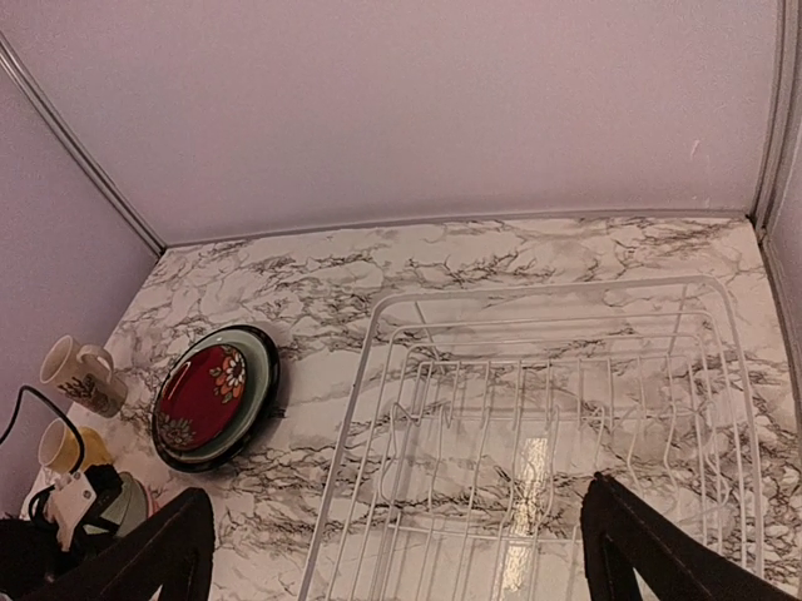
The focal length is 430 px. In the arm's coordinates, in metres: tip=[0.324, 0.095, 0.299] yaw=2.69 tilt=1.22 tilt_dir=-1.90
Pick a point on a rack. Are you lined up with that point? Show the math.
Rack: at (496, 395)
Spot straight below the gripper: (509, 582)
Gap right in the picture ≈ 0.012 m (measured parallel to the ground, though from here the point appears left of the landing spot)
Gap up in the picture ≈ 0.185 m
Picture right, in the arm's axes = (cos(yaw), sin(yaw)) = (cos(2.69), sin(2.69)) = (-0.900, 0.436)
Picture up, in the arm's axes = (-sin(yaw), cos(yaw)) = (-0.436, -0.900)
Move = gap right * picture right + gap up * picture up = 0.012 * (-0.900, 0.436) + 0.185 * (-0.436, -0.900) = (-0.091, -0.161) m
Goal = tip + move = (0.324, 0.095) + (-0.091, -0.161) = (0.233, -0.066) m
Length of the move = sqrt((-0.091)^2 + (-0.161)^2) = 0.185 m
Lined up (within 0.02 m)? 0.185 >= 0.02, so no
